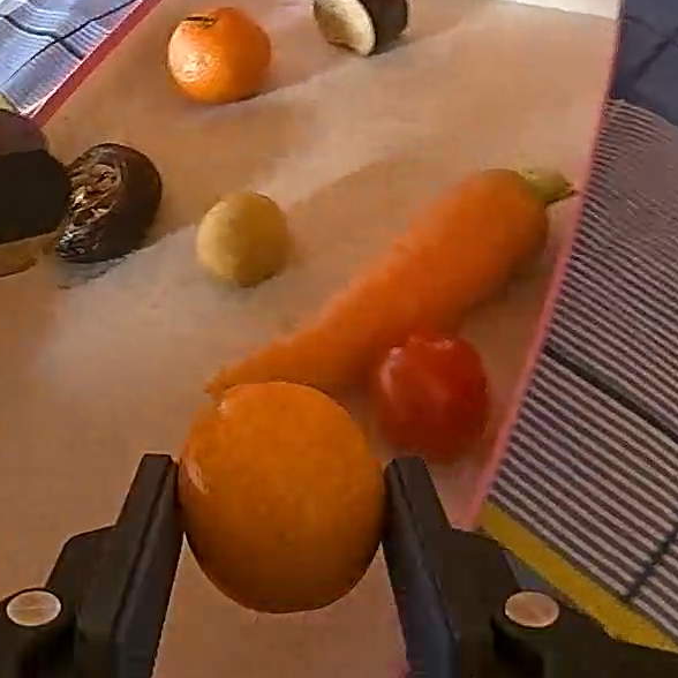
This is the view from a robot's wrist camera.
Would the small tan round fruit at <240, 242> have a bigger row number than the orange at <279, 476> in an image array where row 0 is the top?
No.
If this photo were rotated 180 degrees, which would then sit nearer the bottom edge, the small tan round fruit at <240, 242> or the orange at <279, 476>?
The small tan round fruit.
